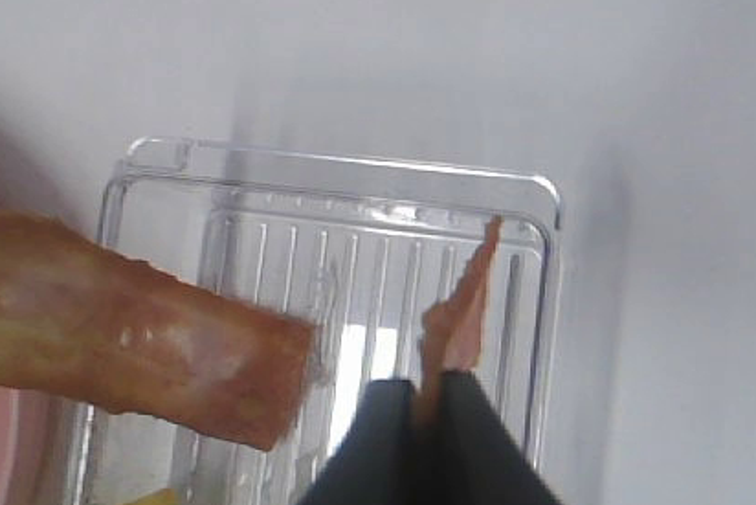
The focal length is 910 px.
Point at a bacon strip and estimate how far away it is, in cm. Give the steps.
Position in the image: (52, 313)
Edge pixels: (108, 407), (144, 263)
Apparent size = √((144 − 108)² + (407 − 263)²) = 148 px
Actual size ≈ 4.3 cm
Distance = focal length × actual size ÷ apparent size = 910 × 4.3 ÷ 148 = 26.4 cm
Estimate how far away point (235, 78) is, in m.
0.32
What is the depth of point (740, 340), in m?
0.27
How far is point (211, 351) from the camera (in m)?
0.30
